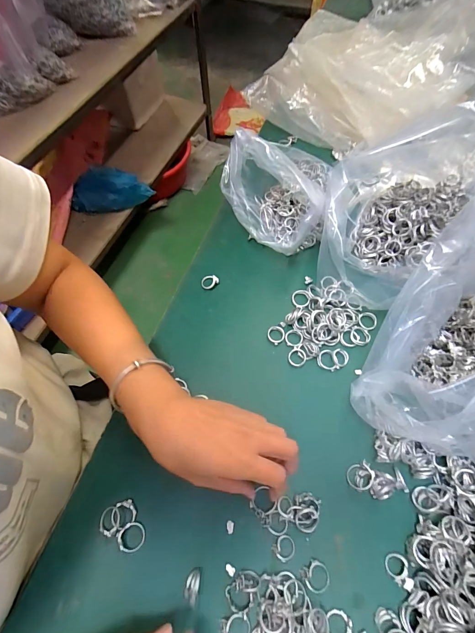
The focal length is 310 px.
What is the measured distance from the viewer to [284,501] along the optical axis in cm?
28.5

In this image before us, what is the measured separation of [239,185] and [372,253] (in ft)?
0.643

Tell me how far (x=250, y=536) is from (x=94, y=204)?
3.856ft

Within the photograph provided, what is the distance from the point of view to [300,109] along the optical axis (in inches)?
19.44

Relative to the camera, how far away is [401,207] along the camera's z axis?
392 millimetres

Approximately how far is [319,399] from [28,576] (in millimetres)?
307

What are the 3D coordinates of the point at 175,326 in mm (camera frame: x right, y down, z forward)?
(-74, 12, 369)

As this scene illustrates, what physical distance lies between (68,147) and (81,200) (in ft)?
0.784

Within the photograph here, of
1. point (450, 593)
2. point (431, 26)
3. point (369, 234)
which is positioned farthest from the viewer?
point (431, 26)

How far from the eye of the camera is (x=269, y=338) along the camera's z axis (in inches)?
14.26

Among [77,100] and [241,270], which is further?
[77,100]

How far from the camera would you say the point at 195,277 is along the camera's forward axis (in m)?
0.395

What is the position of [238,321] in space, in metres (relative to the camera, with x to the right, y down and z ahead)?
(0.001, 0.006, 0.378)

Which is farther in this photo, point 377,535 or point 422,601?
point 377,535

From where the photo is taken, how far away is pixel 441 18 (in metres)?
0.608

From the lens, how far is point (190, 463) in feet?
0.777

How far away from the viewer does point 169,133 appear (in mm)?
1409

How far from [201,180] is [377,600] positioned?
5.033ft

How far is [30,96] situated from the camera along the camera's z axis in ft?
2.598

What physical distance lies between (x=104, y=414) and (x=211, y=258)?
0.808 ft

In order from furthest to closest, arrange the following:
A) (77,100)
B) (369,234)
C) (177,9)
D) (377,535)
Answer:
(177,9), (77,100), (369,234), (377,535)

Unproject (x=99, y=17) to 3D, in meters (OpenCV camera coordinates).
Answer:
(-0.399, -0.864, 0.898)

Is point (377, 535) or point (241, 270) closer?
point (377, 535)
